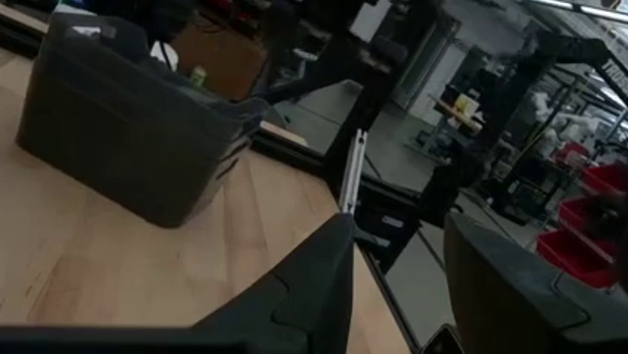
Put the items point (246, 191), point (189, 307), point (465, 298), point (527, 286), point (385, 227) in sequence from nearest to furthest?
point (527, 286) < point (465, 298) < point (189, 307) < point (246, 191) < point (385, 227)

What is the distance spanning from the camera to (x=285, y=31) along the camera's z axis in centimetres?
46.0

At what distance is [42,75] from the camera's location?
442mm

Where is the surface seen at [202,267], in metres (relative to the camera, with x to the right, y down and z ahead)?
(-0.101, 0.083, 0.454)

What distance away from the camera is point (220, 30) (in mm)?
2513

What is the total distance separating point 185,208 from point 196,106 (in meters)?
0.10

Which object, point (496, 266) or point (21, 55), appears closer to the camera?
point (496, 266)

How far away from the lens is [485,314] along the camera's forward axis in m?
0.08

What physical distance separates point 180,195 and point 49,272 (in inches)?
5.12

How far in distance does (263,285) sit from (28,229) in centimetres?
38.1

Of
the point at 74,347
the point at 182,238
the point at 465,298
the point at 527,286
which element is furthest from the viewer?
the point at 182,238

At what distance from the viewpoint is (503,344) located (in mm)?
73

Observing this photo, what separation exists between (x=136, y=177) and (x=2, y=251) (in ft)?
0.42

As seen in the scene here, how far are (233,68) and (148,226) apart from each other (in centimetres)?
218.5

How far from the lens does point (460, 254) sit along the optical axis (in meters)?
0.09

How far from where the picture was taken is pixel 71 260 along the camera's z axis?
0.38 metres

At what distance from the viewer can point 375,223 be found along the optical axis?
33.03 inches

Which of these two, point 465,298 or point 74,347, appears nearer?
point 74,347

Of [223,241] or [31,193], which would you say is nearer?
[31,193]

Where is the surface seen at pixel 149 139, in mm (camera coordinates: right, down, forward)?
(-148, -35, 447)

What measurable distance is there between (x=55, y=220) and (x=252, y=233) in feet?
0.66

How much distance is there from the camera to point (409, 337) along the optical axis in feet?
1.67

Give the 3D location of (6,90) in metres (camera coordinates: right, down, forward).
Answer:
(-0.338, -0.096, 0.556)
